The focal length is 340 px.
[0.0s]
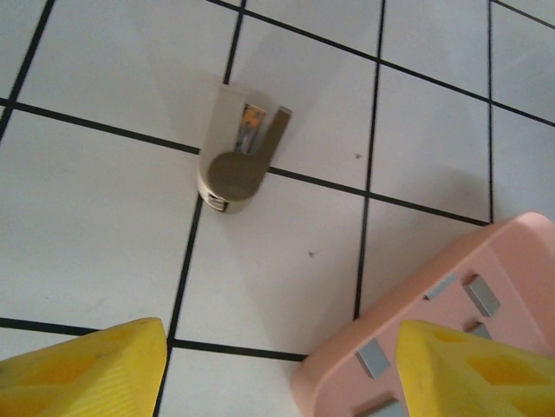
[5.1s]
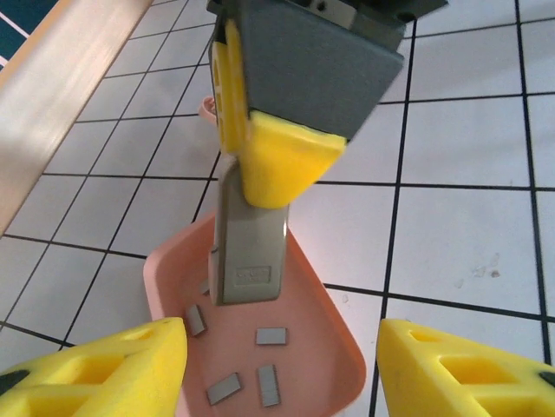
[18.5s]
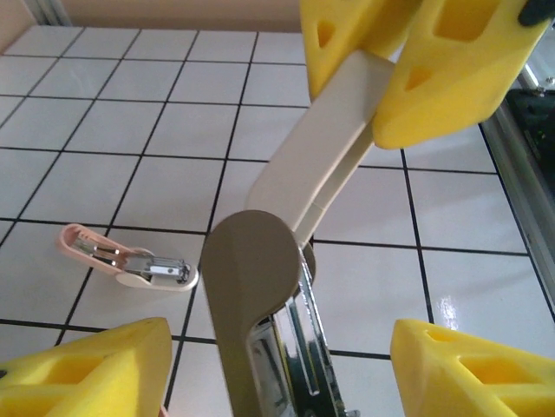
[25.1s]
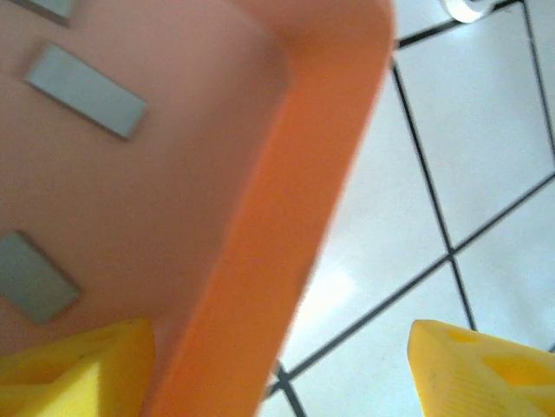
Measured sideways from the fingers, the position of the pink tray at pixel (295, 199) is 0.4cm right.
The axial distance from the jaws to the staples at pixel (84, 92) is 3.0cm.
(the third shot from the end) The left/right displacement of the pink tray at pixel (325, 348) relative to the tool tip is 3.5cm right.
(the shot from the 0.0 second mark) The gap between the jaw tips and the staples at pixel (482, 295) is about 18.2cm.
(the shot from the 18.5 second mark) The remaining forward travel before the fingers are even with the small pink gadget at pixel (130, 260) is 17.2cm.
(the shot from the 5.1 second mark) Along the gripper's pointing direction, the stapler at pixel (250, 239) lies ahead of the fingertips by 4.6cm.
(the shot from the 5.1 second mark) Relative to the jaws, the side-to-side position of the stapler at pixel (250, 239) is 1.2cm left.
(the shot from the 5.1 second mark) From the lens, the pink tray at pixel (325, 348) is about 25.7cm away.
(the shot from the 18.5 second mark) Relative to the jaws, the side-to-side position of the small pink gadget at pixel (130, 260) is 12.6cm left.
